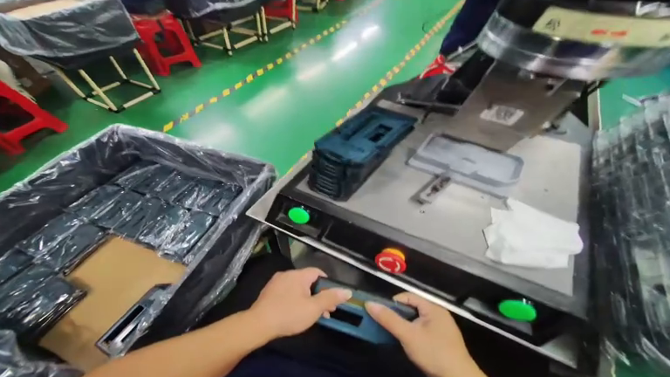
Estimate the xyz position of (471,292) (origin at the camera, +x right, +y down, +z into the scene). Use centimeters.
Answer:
(17.1, 17.6, 41.2)

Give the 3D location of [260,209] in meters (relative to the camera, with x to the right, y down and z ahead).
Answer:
(-0.137, 0.048, 0.484)

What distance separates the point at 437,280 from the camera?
0.416 metres

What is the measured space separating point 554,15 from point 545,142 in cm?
41.8

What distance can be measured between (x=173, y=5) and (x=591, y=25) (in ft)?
7.811

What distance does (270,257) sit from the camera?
0.614 metres

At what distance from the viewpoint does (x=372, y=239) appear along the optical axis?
1.392ft

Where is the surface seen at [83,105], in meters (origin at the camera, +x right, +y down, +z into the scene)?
(-1.763, -0.767, 1.585)

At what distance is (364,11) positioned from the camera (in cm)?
285.6

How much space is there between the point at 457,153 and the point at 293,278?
14.31 inches

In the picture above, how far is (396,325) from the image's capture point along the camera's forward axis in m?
0.345

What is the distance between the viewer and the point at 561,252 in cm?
41.8

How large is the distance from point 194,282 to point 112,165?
56.0 centimetres

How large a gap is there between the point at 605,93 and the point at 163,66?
242.8 cm

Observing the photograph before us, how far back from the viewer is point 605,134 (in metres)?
0.597

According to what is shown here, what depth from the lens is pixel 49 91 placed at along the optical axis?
5.245ft

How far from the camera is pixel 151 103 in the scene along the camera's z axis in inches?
66.83

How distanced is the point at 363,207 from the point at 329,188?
0.068 m
